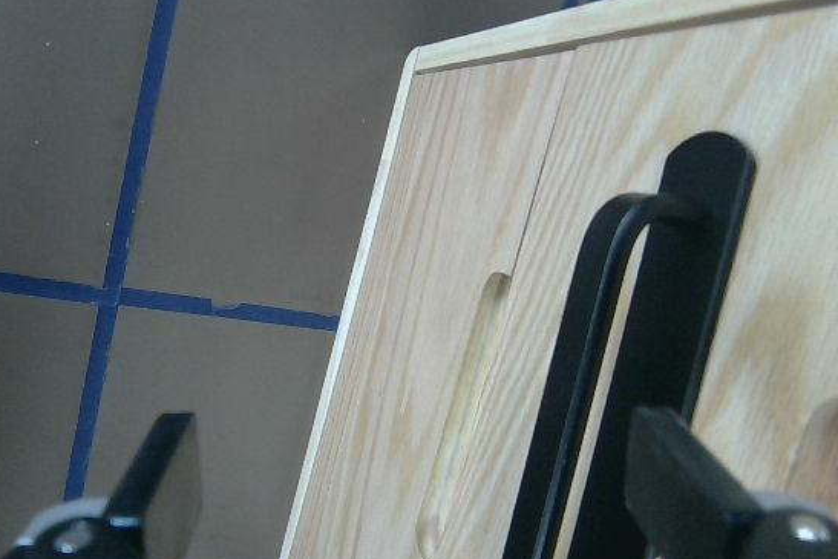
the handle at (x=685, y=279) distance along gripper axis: 0.04 m
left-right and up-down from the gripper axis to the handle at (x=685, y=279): Right by 0.07 m; up by 0.03 m
